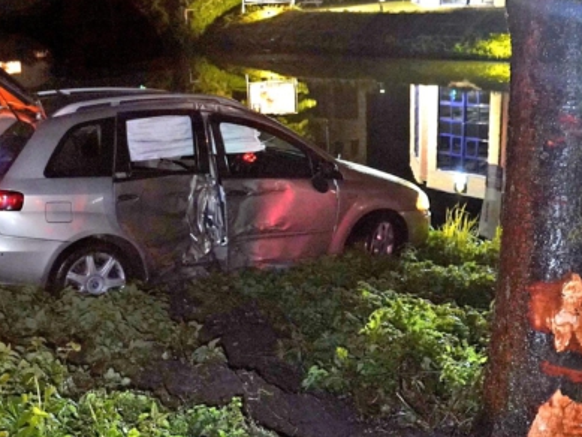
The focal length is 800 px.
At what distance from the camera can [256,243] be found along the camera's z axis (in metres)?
6.60

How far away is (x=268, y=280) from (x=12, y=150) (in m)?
2.16

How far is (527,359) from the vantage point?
3.84 m

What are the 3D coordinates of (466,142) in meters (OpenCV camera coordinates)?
(3.31, -1.43, 15.41)

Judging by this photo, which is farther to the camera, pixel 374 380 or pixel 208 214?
pixel 208 214

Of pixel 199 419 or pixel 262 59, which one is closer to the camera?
pixel 199 419

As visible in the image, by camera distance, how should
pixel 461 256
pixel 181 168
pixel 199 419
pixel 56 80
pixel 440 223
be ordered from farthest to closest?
1. pixel 56 80
2. pixel 440 223
3. pixel 461 256
4. pixel 181 168
5. pixel 199 419

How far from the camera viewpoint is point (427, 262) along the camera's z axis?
6854 mm

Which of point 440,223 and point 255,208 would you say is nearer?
point 255,208

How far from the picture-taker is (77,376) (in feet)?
13.2

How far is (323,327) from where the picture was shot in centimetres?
535

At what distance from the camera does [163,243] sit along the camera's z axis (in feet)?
20.5

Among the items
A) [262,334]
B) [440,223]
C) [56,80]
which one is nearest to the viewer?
[262,334]

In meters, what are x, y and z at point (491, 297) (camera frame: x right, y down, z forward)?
(1.50, 0.59, 6.07)

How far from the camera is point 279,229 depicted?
6674 mm

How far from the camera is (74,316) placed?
481cm

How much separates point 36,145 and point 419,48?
2487 centimetres

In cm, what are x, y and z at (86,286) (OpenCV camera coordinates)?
(-158, 52, 604)

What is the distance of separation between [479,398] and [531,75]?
165 cm

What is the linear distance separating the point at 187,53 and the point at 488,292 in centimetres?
3022

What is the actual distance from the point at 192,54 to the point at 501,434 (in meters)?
31.7

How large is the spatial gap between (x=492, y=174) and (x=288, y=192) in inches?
243

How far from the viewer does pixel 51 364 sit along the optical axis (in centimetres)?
398
